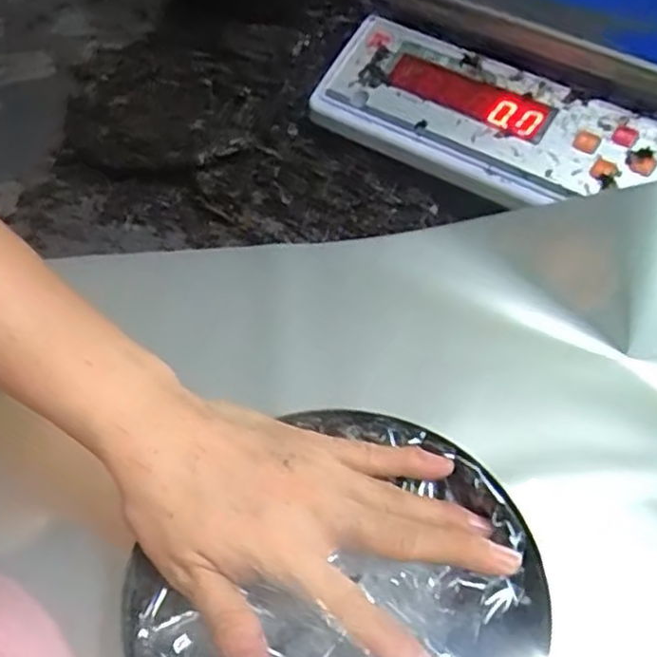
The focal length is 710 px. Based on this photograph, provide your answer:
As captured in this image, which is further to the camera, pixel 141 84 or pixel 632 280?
pixel 141 84

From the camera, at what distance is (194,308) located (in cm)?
51.5

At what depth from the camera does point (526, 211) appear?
482 millimetres

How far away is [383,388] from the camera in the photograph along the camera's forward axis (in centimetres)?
48.6

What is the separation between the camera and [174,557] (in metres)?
0.301

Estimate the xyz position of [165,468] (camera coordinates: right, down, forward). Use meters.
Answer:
(-0.072, 0.062, 0.308)

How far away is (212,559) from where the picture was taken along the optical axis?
11.59 inches

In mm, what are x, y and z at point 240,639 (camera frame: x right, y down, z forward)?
(-35, 125, 274)

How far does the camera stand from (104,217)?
0.551 metres

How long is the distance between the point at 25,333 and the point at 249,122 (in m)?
0.327

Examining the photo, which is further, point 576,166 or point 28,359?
point 576,166

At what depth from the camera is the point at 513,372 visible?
45.7 centimetres

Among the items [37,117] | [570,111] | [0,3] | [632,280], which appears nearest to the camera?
[632,280]

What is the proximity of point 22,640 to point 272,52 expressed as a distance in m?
0.532

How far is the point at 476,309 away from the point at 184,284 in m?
0.207

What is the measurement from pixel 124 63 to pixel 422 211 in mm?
329

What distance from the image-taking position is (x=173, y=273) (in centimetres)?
51.6

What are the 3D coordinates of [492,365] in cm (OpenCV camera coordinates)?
(10.6, 2.4, 46.2)

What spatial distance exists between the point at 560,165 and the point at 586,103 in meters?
0.048

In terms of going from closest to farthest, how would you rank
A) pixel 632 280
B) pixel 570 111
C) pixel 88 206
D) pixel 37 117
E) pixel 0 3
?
pixel 632 280 < pixel 570 111 < pixel 88 206 < pixel 37 117 < pixel 0 3

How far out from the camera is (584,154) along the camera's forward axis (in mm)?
489

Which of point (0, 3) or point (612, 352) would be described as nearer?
point (612, 352)

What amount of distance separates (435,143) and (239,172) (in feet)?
0.503
